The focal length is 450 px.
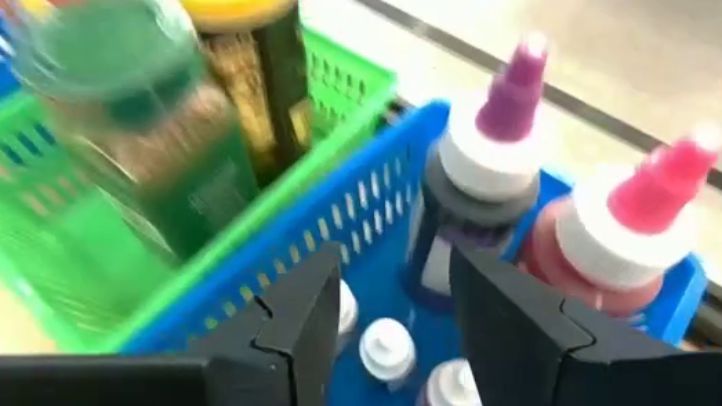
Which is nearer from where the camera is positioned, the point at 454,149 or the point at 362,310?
the point at 454,149

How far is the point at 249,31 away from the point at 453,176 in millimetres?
81

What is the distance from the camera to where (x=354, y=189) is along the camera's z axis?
16.7cm

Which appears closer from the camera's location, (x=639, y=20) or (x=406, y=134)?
(x=406, y=134)

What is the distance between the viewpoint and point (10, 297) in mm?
189

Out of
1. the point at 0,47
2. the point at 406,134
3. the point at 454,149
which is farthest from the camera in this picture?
the point at 0,47

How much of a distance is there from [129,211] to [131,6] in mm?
68

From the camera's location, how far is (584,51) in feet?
5.265

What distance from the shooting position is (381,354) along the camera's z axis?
0.144 metres

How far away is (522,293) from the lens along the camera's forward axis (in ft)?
0.249

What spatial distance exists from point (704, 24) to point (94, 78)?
2.255 m

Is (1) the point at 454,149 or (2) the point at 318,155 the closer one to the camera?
(1) the point at 454,149

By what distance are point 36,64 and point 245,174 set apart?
0.072 meters

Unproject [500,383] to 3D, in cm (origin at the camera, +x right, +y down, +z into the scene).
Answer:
(2.5, 3.2, 8.0)

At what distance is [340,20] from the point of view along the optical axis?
165.7 centimetres

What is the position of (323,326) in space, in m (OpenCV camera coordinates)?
(-0.007, 0.023, 0.084)

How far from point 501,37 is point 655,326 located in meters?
1.684

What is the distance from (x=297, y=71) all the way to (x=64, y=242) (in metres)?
0.131

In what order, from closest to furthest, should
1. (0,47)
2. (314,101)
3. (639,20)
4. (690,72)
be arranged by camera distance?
(314,101) → (0,47) → (690,72) → (639,20)

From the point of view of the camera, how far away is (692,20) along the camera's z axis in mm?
1739

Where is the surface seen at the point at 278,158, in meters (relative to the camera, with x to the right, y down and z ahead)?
(-0.037, -0.020, 0.204)

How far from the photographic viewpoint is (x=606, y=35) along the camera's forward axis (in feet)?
5.467

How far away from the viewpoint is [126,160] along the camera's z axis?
0.403ft
